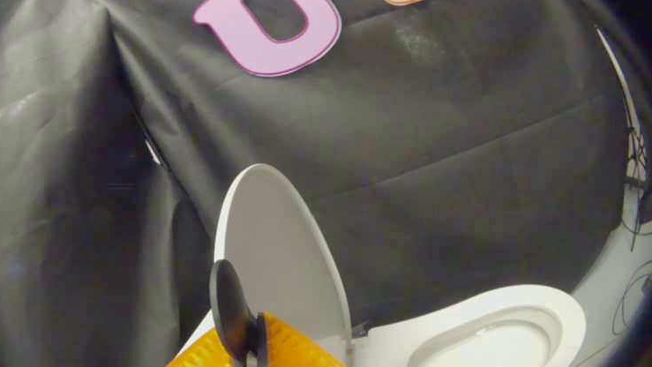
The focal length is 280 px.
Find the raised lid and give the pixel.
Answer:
[283, 252]

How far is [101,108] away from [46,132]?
0.525ft

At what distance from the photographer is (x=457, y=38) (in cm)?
47.4

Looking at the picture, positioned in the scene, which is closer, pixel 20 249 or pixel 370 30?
pixel 20 249

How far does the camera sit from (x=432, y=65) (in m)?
0.495

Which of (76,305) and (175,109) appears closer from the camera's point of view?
(76,305)

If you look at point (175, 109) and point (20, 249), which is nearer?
point (20, 249)

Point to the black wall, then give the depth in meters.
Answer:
(20, 155), 0.238 meters

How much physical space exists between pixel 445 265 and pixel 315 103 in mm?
479

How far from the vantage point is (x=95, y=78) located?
42.8cm

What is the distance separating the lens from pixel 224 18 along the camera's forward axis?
20.67 inches

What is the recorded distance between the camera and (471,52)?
18.78 inches

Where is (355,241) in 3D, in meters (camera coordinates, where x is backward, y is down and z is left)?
(-0.574, 0.134, -0.065)

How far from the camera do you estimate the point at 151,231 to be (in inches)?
16.58

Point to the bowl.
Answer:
(490, 358)

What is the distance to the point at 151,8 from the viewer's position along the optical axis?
1.759 ft

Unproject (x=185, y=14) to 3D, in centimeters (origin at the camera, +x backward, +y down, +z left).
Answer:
(-53.4, -50.5, 32.0)

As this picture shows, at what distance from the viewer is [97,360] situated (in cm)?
21.1

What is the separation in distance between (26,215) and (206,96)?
0.460 m

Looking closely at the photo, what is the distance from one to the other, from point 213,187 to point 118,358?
0.427 meters
